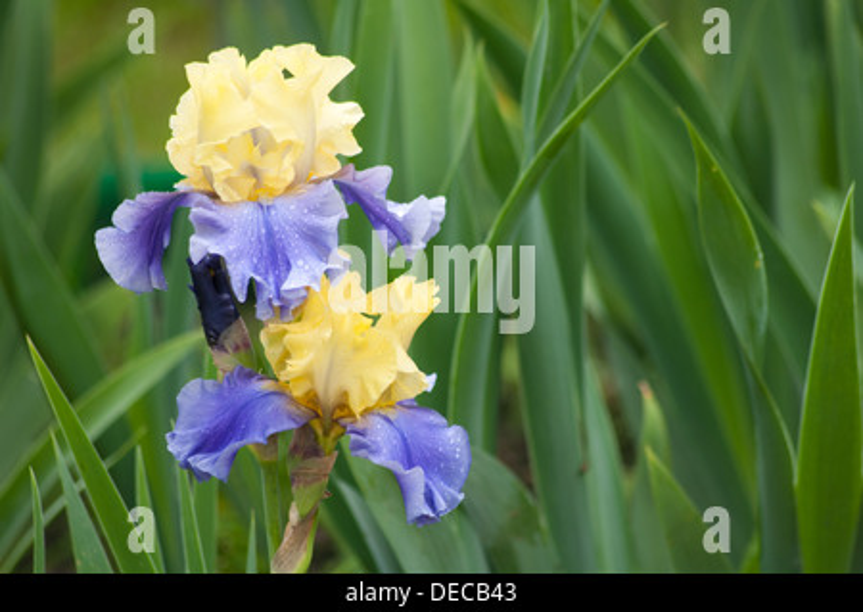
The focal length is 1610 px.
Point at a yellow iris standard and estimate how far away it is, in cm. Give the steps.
Pixel: (261, 123)
Edge pixels: (167, 152), (357, 104)
Apparent span = sqrt((357 - 167)**2 + (152 - 104)**2) = 196 px
Real span ~ 7.8 cm
Distance = focal length * real span / apparent span = 1610 * 7.8 / 196 = 64.1 cm
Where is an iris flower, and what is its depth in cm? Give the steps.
Pixel: (261, 183)
Edge pixels: (96, 244), (357, 144)
Apparent span = sqrt((357 - 96)**2 + (244 - 144)**2) = 280 px
Real span ~ 11.2 cm
Distance = focal length * real span / apparent span = 1610 * 11.2 / 280 = 64.4 cm
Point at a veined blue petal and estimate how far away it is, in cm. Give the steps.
Pixel: (273, 244)
Edge pixels: (190, 252), (338, 236)
Apparent span = sqrt((338 - 190)**2 + (252 - 236)**2) = 149 px
Real span ~ 5.8 cm
Distance = focal length * real span / apparent span = 1610 * 5.8 / 149 = 62.7 cm
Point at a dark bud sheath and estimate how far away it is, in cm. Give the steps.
Pixel: (219, 313)
Edge pixels: (204, 258), (234, 365)
Apparent span = sqrt((234 - 204)**2 + (365 - 258)**2) = 111 px
Real span ~ 4.6 cm
Distance = focal length * real span / apparent span = 1610 * 4.6 / 111 = 66.7 cm
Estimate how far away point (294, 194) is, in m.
0.647
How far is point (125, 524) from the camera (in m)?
0.852
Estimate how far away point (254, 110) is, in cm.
64.3
